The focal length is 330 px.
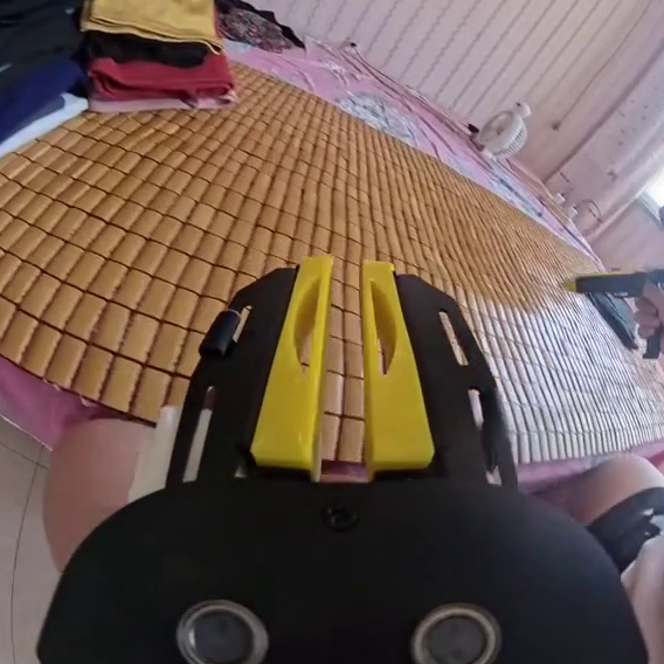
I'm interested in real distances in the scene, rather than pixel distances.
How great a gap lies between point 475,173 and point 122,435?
3.792ft

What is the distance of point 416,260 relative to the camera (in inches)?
18.87

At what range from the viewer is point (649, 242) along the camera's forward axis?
4.260 feet

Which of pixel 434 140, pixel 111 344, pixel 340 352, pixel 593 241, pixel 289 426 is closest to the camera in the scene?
pixel 289 426

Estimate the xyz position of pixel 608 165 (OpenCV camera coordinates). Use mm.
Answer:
(1774, -961, 1436)

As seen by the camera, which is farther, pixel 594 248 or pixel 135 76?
pixel 594 248

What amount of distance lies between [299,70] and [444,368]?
1.089m

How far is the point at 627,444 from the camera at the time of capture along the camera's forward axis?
0.488 m

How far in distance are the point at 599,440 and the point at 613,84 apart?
235.0 cm

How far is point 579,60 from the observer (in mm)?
1176

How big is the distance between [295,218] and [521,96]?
207.8 cm

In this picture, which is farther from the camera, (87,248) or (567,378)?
(567,378)

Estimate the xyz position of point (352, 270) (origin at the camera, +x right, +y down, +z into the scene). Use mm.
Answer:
(25, -75, 400)

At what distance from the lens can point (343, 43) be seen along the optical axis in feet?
4.434

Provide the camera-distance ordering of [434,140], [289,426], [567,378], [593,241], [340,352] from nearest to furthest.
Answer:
1. [289,426]
2. [340,352]
3. [567,378]
4. [434,140]
5. [593,241]

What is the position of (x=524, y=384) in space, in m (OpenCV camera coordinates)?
(0.276, 0.087, 0.434)

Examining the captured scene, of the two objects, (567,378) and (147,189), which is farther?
(567,378)

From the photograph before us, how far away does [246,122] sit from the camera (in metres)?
0.487

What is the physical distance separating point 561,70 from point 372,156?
1.886 meters

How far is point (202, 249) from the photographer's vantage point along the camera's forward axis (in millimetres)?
319

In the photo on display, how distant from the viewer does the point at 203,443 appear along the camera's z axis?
70mm

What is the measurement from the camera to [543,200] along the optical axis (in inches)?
49.60

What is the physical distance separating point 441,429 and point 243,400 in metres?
0.045
